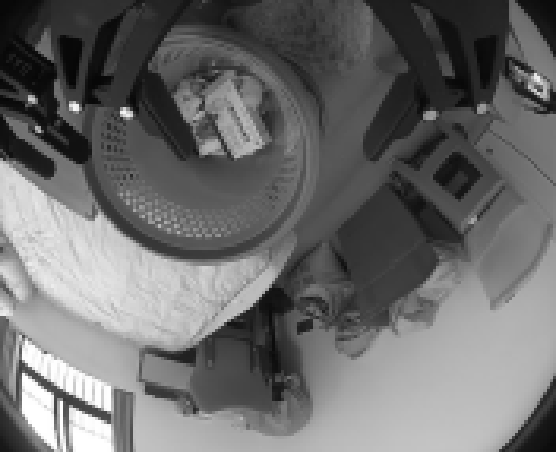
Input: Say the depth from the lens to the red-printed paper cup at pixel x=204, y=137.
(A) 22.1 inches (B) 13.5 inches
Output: (B)
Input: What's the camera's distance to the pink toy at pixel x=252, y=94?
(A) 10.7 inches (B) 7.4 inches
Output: (A)
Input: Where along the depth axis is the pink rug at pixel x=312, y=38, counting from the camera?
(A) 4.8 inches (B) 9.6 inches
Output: (B)
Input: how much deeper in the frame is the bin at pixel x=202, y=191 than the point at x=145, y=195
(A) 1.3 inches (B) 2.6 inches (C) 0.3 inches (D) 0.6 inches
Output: (B)
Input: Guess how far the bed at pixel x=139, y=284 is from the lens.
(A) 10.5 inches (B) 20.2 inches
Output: (B)
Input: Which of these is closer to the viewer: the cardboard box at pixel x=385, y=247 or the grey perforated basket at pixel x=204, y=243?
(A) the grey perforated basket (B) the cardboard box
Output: (A)
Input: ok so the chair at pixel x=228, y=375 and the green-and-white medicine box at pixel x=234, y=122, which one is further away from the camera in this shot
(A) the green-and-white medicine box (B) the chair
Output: (B)
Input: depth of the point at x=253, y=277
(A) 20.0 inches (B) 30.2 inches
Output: (A)
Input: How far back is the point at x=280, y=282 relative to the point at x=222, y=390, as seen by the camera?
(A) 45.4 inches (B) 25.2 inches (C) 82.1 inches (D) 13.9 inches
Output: (B)
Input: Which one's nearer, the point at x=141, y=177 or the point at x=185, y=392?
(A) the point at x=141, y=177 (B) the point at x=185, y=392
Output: (A)
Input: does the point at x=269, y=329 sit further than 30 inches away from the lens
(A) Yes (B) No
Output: (A)
